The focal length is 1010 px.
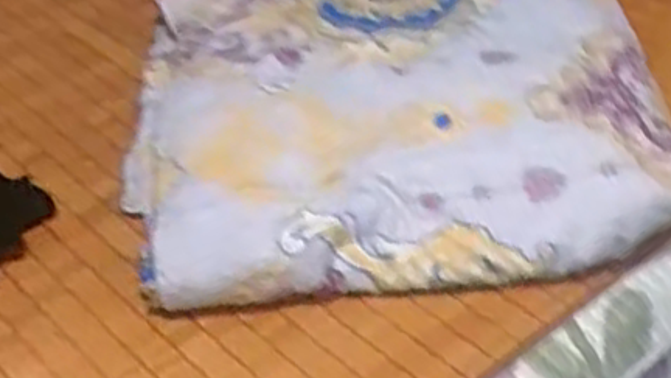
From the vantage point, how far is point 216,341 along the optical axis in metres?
1.020

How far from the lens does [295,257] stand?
1.032 meters

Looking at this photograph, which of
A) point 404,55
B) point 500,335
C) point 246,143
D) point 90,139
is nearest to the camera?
point 500,335

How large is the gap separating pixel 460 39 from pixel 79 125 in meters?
0.521

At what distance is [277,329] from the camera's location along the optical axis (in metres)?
1.025

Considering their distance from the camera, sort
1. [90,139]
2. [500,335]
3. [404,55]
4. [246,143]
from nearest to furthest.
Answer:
1. [500,335]
2. [246,143]
3. [404,55]
4. [90,139]

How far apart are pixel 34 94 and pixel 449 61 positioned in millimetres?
572

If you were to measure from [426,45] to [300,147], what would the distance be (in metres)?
0.265

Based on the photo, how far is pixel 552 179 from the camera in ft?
3.393

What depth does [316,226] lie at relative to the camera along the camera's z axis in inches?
40.94

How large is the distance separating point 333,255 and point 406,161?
0.133m

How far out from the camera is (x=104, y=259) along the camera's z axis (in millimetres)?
1096

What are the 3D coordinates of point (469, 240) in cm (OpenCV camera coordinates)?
(13.8, 5.3, 102.7)

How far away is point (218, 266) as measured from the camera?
3.422 feet

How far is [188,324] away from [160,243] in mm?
91

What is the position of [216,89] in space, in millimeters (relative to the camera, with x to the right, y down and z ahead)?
(-146, -122, 1274)

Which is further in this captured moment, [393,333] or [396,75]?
[396,75]

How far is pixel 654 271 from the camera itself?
102.8cm

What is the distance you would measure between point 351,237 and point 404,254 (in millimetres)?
57

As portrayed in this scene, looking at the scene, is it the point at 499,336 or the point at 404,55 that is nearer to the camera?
the point at 499,336

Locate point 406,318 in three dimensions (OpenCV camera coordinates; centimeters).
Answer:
(7.2, 13.1, 101.3)

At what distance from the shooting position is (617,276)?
3.338ft
